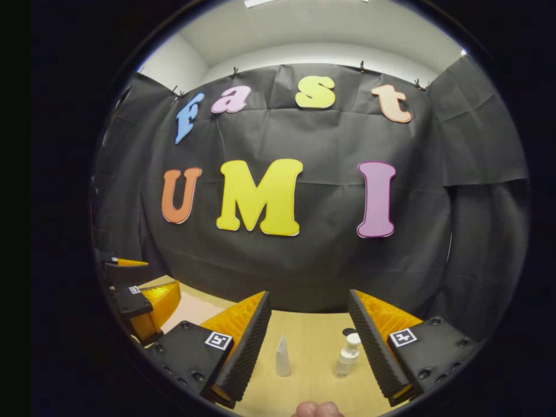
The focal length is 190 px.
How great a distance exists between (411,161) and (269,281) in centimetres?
88.1

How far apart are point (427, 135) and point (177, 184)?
1.371m

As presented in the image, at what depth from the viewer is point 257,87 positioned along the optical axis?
865 mm

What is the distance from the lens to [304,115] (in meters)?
0.783

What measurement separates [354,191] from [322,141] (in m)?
0.284

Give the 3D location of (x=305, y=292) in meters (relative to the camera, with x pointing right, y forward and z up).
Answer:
(0.111, 0.741, -0.411)

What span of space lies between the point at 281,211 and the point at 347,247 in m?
0.311

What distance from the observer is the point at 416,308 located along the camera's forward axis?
2.090 ft

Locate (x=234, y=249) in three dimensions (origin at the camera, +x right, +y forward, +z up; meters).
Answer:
(-0.194, 0.809, -0.201)

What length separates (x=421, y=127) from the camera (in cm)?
67.2

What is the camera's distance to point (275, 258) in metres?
0.758

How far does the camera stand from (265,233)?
782 mm

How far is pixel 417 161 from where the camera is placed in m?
0.681

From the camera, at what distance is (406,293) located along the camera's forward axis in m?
0.644
